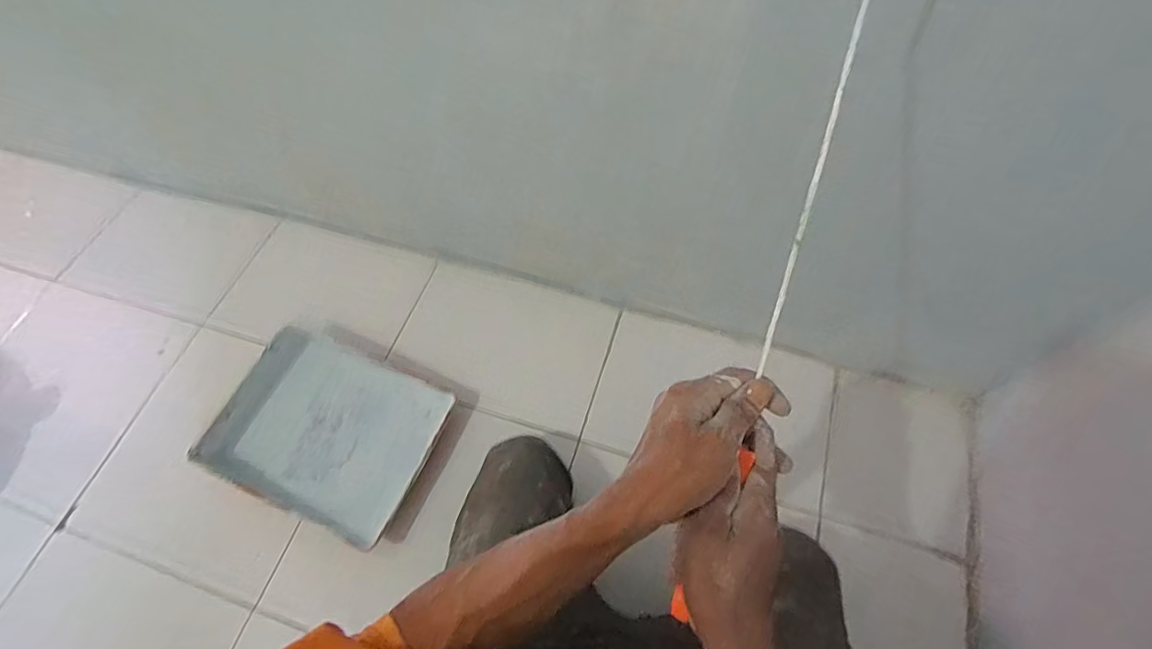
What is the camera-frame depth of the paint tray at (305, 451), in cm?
91.9
